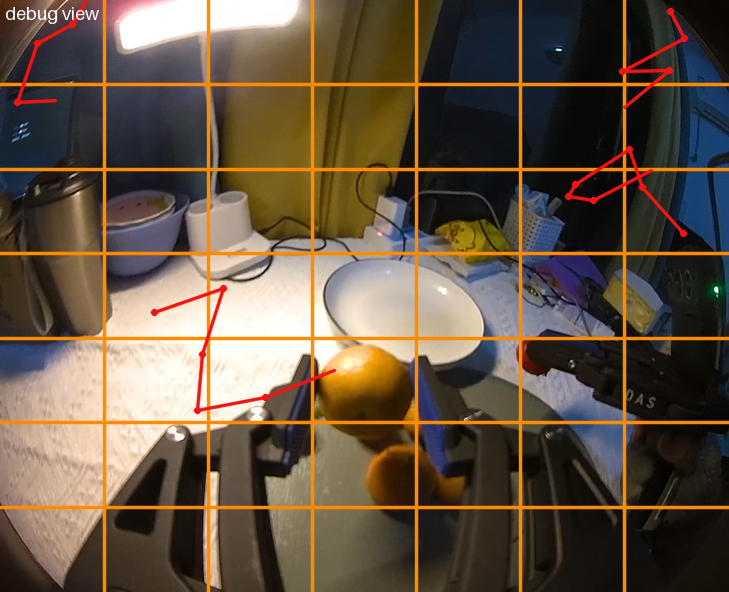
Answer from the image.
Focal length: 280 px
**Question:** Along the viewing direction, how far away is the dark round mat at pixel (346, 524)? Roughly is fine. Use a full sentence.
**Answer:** The depth of the dark round mat at pixel (346, 524) is 130 mm.

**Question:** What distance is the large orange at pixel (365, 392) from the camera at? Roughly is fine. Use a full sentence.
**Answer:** The large orange at pixel (365, 392) has a depth from the camera of 105 mm.

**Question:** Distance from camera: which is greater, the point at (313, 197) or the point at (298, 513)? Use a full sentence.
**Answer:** Between the point at (313, 197) and the point at (298, 513), the greater distance from the camera belongs to the point at (313, 197).

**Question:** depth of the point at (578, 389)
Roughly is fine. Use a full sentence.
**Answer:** The distance between the lens and the point at (578, 389) is 252 mm.

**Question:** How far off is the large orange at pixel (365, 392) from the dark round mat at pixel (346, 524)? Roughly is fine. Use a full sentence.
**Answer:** The actual distance between the dark round mat at pixel (346, 524) and the large orange at pixel (365, 392) is close to 108 mm.

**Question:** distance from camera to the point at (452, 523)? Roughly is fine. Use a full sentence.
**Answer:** The z-distance from the camera to the point at (452, 523) is 134 mm.

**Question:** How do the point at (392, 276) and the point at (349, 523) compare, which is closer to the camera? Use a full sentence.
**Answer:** Between the point at (392, 276) and the point at (349, 523), the one more in the foreground is the point at (349, 523).

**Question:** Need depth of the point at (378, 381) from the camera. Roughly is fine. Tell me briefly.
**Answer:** The point at (378, 381) sits 106 mm from the camera.

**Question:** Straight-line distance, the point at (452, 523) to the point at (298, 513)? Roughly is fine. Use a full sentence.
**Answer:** The Euclidean distance from the point at (452, 523) to the point at (298, 513) measures 103 mm.

